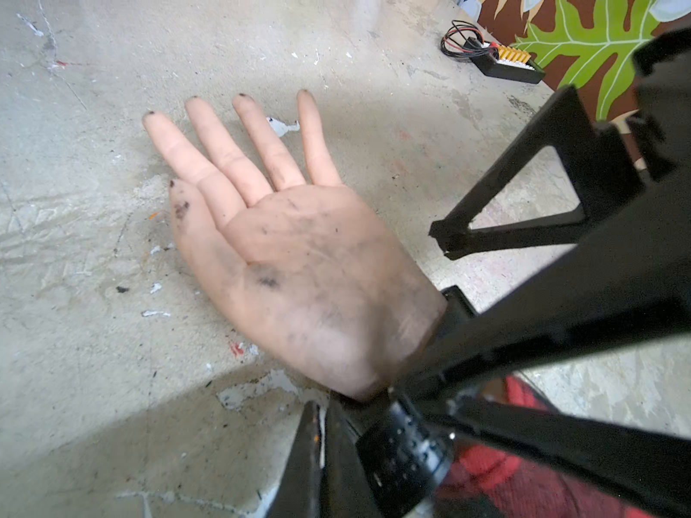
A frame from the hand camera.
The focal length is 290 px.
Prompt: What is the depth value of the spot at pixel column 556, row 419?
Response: around 2.7 inches

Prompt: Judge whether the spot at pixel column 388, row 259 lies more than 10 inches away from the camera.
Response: no

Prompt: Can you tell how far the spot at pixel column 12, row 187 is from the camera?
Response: around 5.1 inches

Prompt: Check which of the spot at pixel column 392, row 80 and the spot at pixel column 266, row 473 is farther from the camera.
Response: the spot at pixel column 392, row 80

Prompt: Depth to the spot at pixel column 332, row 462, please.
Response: around 2.8 inches

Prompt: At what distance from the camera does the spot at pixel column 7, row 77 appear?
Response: around 6.1 inches

